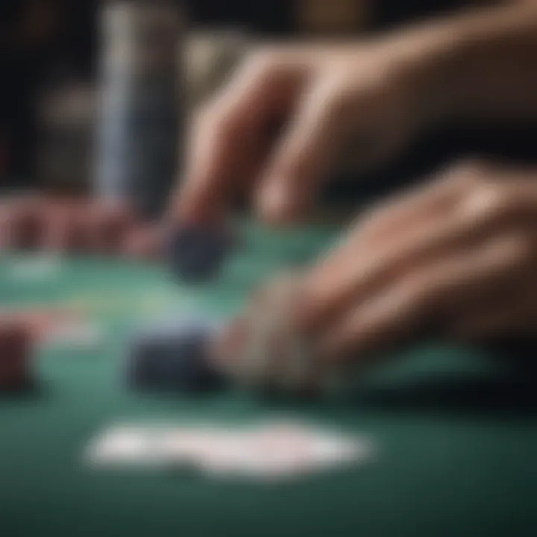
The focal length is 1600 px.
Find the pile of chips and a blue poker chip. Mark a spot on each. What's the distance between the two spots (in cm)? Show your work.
Pile of chips: pixel (273, 344), depth ≈ 73.6 cm
Blue poker chip: pixel (172, 358), depth ≈ 73.2 cm
Difference across the image ≈ 4.6 cm
Depth difference = 73.6 - 73.2 = 0.4 cm
Distance = sqrt(difference across the image^2 + depth difference^2) = sqrt(4.6^2 + 0.4^2) = 4.6 cm
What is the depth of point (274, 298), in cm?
73.2
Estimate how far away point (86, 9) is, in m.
0.746
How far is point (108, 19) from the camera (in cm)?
74.0
